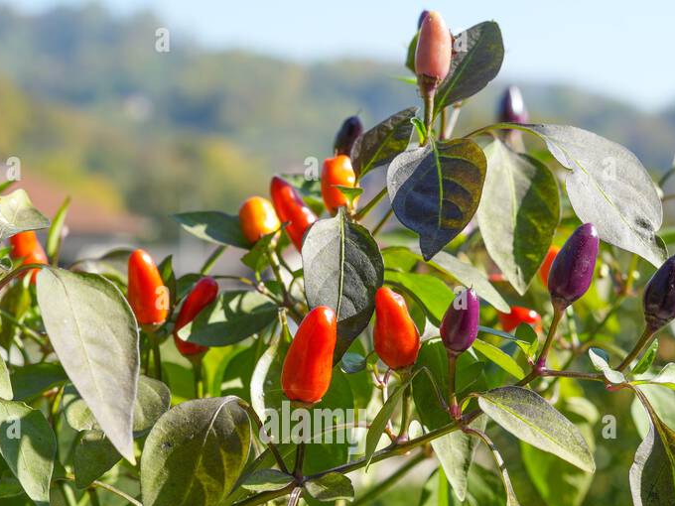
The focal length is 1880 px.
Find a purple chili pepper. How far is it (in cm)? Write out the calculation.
Pixel: (574, 266)
Opposite edges: (559, 308), (591, 224)
Span in the image = √((591 − 559)² + (308 − 224)²) = 90 px
Real span ≈ 2.3 cm
Depth = focal length × real span ÷ span in the image = 1880 × 2.3 ÷ 90 = 48.0 cm
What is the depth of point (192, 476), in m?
0.456
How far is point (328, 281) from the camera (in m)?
0.466
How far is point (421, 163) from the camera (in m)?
0.479
